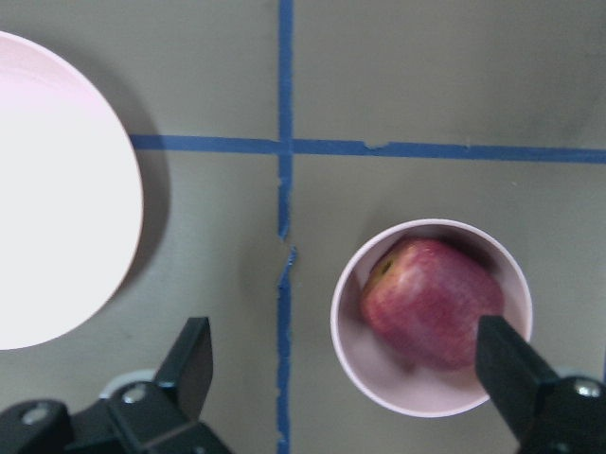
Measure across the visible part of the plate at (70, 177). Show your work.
True span: about 16.4 cm
Opposite edges: (71, 65), (71, 329)
Apparent span = 329 - 65 = 264 px
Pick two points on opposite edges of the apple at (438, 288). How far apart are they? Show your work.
True span: about 7.3 cm
Opposite edges: (400, 355), (460, 251)
Apparent span = sqrt((460 - 400)^2 + (355 - 251)^2) = 120 px
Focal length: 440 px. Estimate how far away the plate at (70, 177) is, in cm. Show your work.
Depth = focal length * true span / apparent span = 440 * 16.4 / 264 = 27.3 cm
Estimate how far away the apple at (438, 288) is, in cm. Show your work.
Depth = focal length * true span / apparent span = 440 * 7.3 / 120 = 26.8 cm
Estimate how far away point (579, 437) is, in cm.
8.3
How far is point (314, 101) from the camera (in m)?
0.30
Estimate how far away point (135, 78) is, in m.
0.29
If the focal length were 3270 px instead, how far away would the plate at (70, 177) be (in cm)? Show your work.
Depth = focal length * true span / apparent span = 3270 * 16.4 / 264 = 203.1 cm
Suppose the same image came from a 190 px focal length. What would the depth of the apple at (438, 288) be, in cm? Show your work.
Depth = focal length * true span / apparent span = 190 * 7.3 / 120 = 11.6 cm
